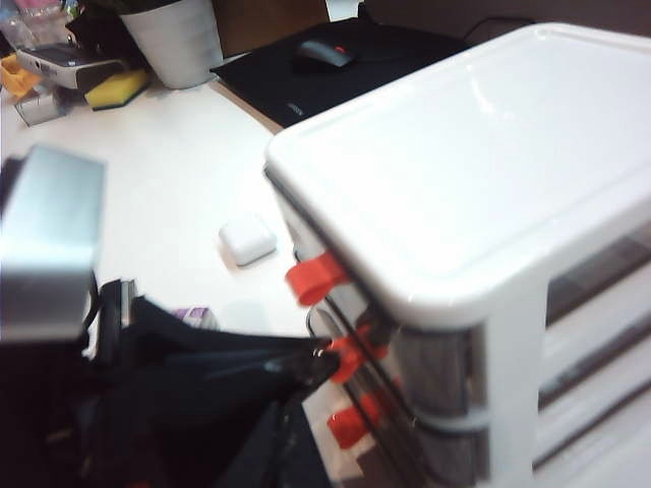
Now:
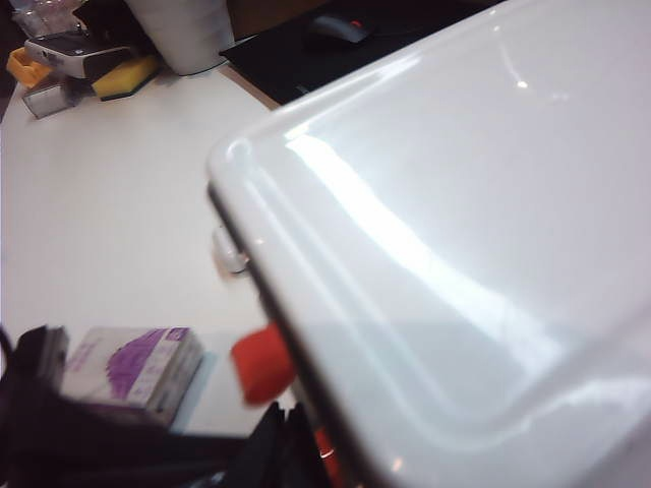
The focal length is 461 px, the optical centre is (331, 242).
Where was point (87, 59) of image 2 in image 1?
[80, 71]
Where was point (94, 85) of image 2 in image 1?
[87, 96]
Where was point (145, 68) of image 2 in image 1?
[137, 81]
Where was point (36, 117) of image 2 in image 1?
[27, 125]
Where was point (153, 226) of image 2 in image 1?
[159, 226]
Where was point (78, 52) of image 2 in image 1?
[71, 63]
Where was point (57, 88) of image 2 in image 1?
[50, 97]
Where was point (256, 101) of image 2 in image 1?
[248, 116]
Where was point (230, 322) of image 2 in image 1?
[240, 306]
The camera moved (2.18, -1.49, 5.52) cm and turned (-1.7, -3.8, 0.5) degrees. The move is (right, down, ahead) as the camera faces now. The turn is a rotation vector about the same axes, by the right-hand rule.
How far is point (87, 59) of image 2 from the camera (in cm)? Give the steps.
In image 1: (80, 71)
Lens distortion: small
Corrected for the turn = (80, 71) rotated by (1.7, 3.8, -0.5) degrees = (114, 63)
Parallax in x = 114 - 87 = 27 px
Pixels from centre = 114 - 331 = -217 px
Depth = (focal length * move right - pixels from centre * move ahead) / parallax = (461 * 2.18 - (-217) * 5.52) / 27 = (1004.98 - (-1197.84)) / 27 = 2202.82 / 27 = 81.6 cm
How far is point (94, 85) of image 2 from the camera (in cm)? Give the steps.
In image 1: (87, 96)
Lens distortion: small
Corrected for the turn = (87, 96) rotated by (1.7, 3.8, -0.5) degrees = (121, 88)
Parallax in x = 121 - 94 = 27 px
Pixels from centre = 121 - 331 = -210 px
Depth = (focal length * move right - pixels from centre * move ahead) / parallax = (461 * 2.18 - (-210) * 5.52) / 27 = (1004.98 - (-1159.2)) / 27 = 2164.18 / 27 = 80.2 cm
